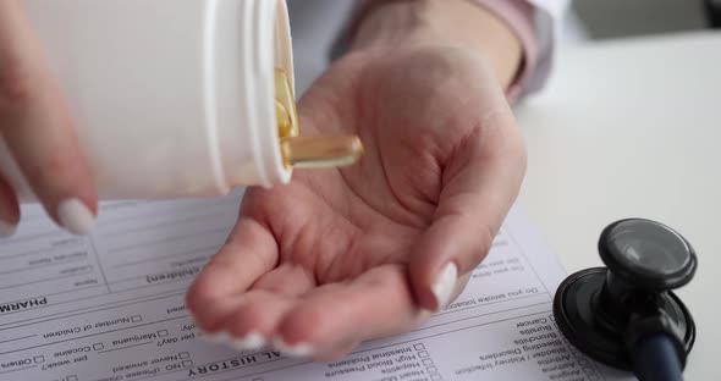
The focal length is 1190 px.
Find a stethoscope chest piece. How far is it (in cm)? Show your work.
Position in the image: (629, 296)
Edge pixels: (589, 355), (673, 231)
Apparent size = √((673 - 589)² + (355 - 231)²) = 150 px
Actual size ≈ 4.1 cm
Depth = focal length × actual size / apparent size = 1190 × 4.1 / 150 = 32.5 cm
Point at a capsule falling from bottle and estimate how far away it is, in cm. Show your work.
Position in the image: (322, 152)
Edge pixels: (282, 153), (362, 150)
Apparent size = √((362 - 282)² + (153 - 150)²) = 80 px
Actual size ≈ 2.1 cm
Depth = focal length × actual size / apparent size = 1190 × 2.1 / 80 = 31.2 cm
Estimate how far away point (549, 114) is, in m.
0.454
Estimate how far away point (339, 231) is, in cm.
35.0
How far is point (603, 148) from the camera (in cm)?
42.7
